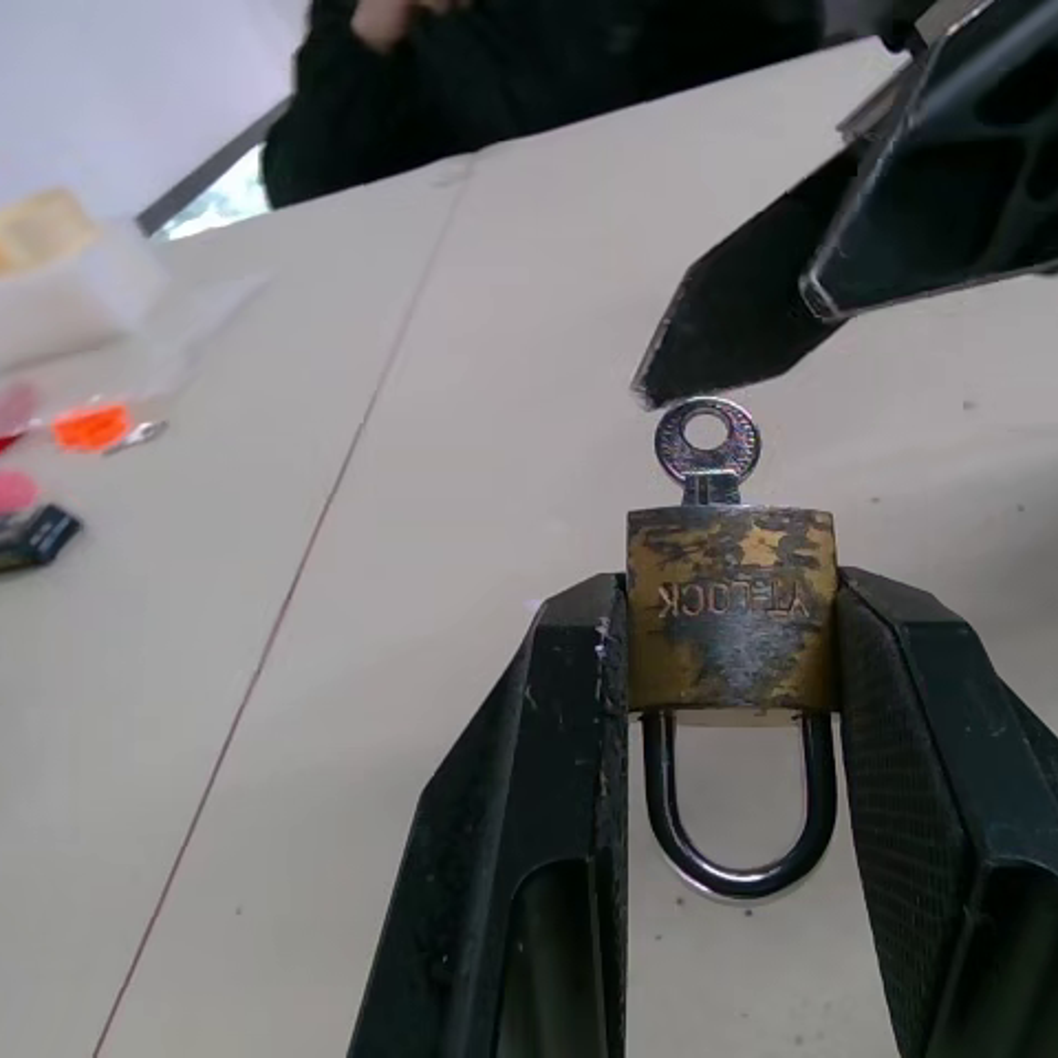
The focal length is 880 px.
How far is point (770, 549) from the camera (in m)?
0.09
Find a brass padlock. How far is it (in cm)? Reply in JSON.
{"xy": [730, 583], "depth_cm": 9.0}
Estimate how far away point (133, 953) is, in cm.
21.1
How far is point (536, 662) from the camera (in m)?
0.08
